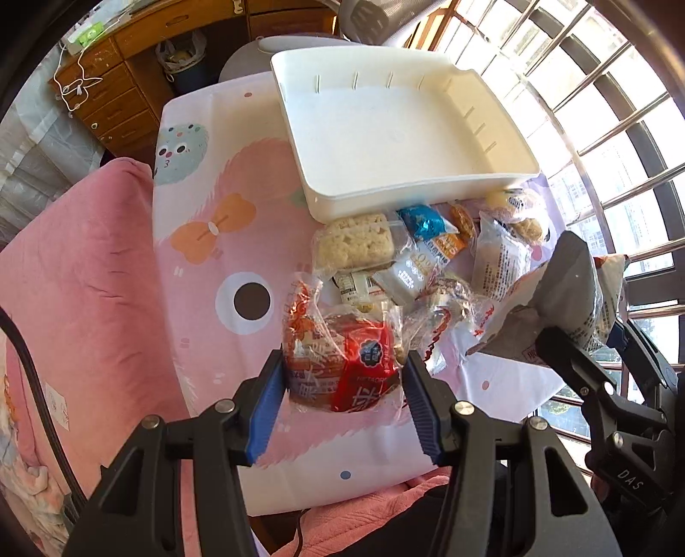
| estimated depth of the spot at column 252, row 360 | 272 millimetres |
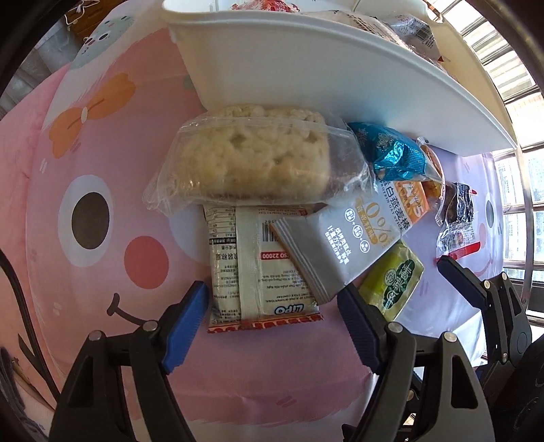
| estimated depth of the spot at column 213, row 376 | 120 millimetres |
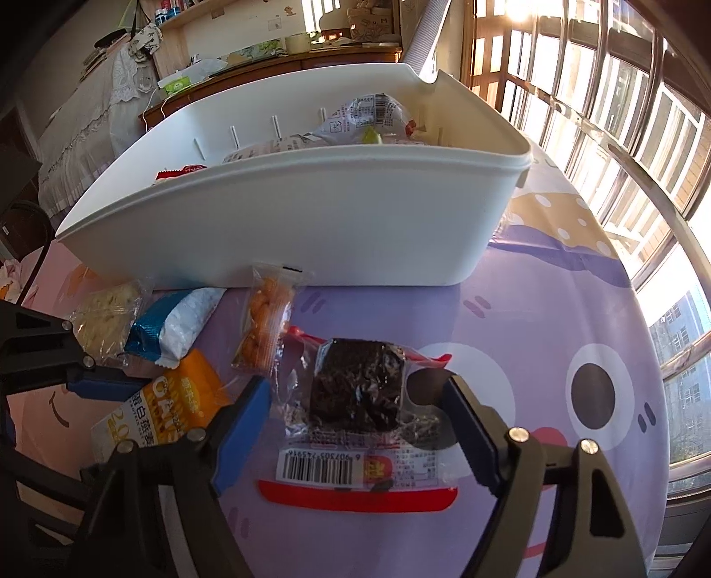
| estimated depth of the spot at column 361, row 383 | 109 millimetres |
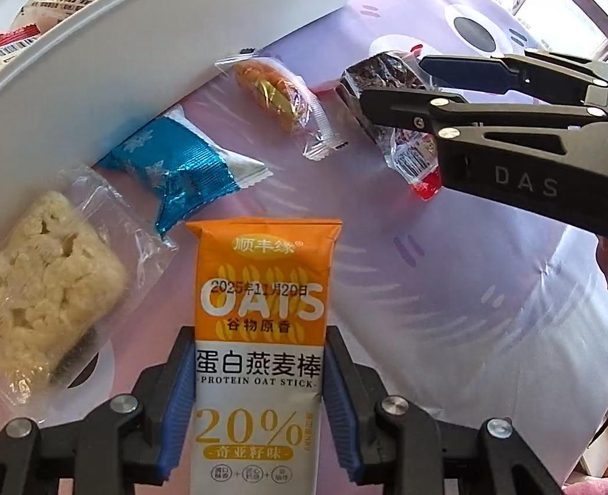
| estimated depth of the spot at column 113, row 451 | 57 millimetres |
